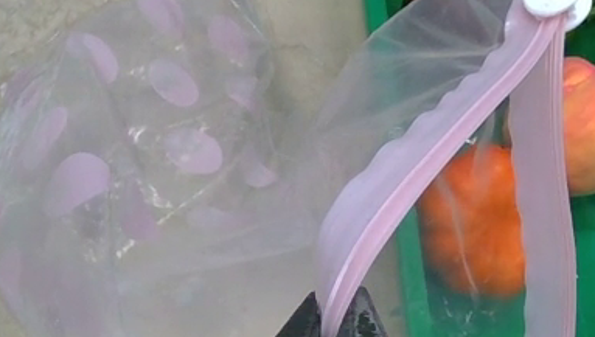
What's the camera depth reading for pixel (322, 2)? No need to be exact.
44 cm
What depth would a depth sensor at the camera report for pixel (308, 10)? No need to be exact.
44 cm
Tell me how far into the scene pixel (424, 253) sits, measured from the camera. No need to be exact.
34 cm
Where along the depth axis is pixel (583, 62), counting from the camera? No need to be exact.
37 cm
What's nearer the camera in this picture, pixel (342, 334) or pixel (295, 128)?
pixel (342, 334)
Quick check: how far is pixel (424, 253) from pixel (308, 10)? No need to be exact.
19 cm
In three-dimensional space, how far apart are pixel (342, 334) and pixel (583, 62)? No need to be exact.
31 cm
